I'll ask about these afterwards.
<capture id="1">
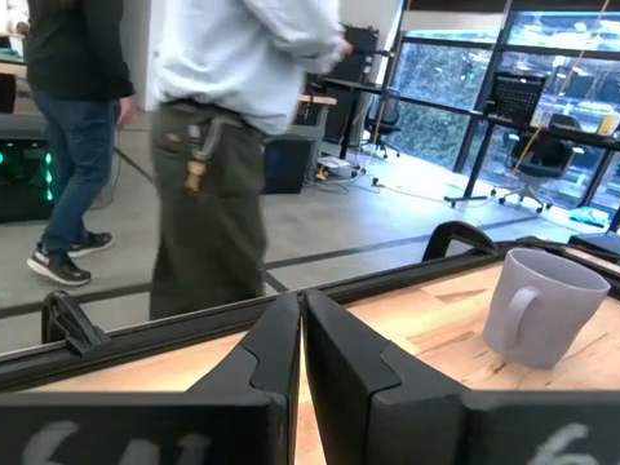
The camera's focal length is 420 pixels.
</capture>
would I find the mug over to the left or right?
Right.
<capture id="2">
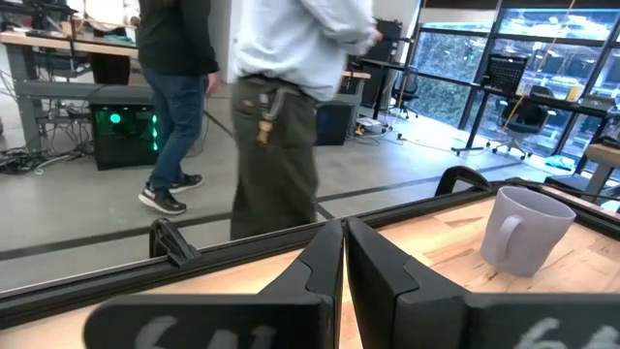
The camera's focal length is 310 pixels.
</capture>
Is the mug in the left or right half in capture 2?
Right.
